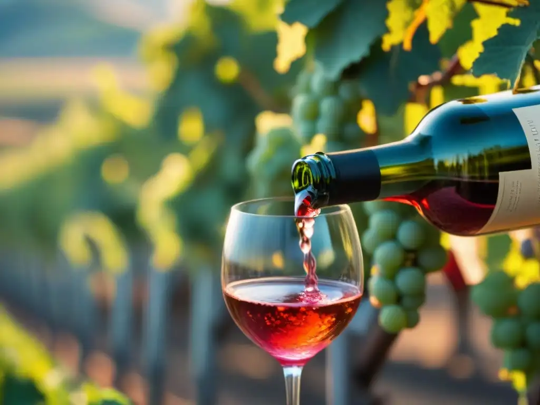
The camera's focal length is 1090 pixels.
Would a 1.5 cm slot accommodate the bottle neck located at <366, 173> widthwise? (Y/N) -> N
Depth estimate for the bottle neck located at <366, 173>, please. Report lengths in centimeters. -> 64.4
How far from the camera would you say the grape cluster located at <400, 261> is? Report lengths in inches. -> 29.0
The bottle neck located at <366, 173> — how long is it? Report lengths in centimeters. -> 8.3
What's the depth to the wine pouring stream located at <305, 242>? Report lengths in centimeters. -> 69.5
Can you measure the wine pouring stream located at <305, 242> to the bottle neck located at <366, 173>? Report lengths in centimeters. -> 7.4
